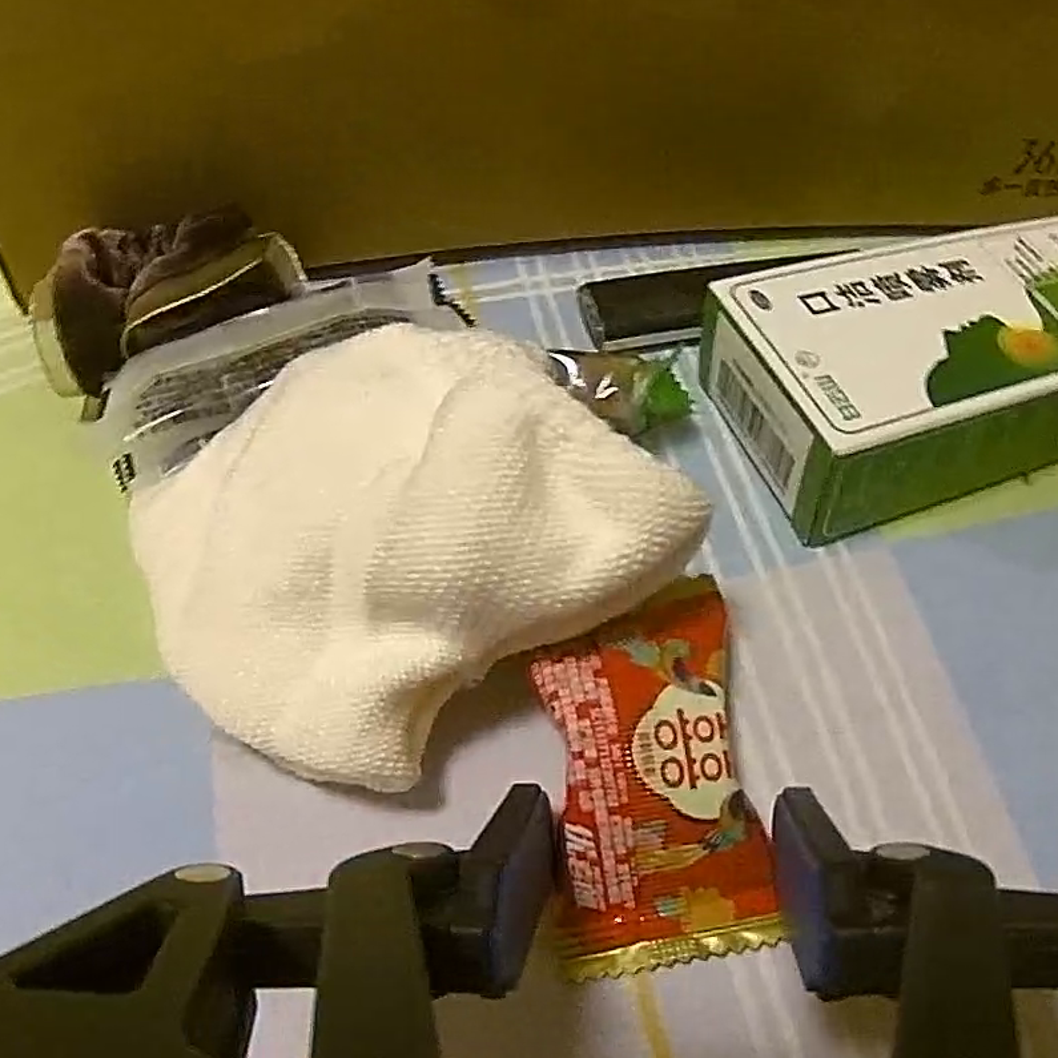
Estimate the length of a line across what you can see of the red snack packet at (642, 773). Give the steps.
Physical size ≈ 5.8 cm
Edges: (615, 620), (677, 962)
Apparent size = √((677 − 615)² + (962 − 620)²) = 348 px
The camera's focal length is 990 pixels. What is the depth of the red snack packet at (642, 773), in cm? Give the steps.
Distance from the camera = focal length × physical size / apparent size = 990 × 5.8 / 348 = 16.5 cm
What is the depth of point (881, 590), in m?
0.208
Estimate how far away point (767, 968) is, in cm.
15.8
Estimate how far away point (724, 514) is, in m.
0.216
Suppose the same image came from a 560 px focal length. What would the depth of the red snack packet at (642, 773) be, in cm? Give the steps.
Distance from the camera = focal length × physical size / apparent size = 560 × 5.8 / 348 = 9.3 cm
